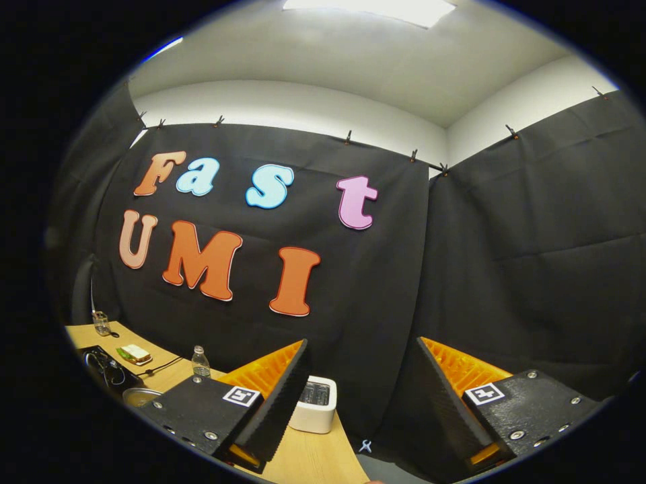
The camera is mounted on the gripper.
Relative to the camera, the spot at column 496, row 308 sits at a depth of 17.8 inches.
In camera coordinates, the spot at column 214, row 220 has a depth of 28.8 inches.
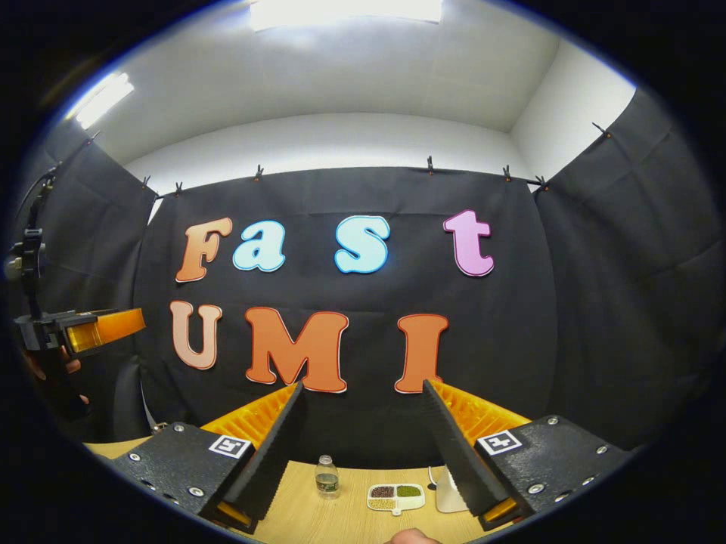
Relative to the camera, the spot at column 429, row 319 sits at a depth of 24.8 inches.
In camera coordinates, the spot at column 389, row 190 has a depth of 27.2 inches.
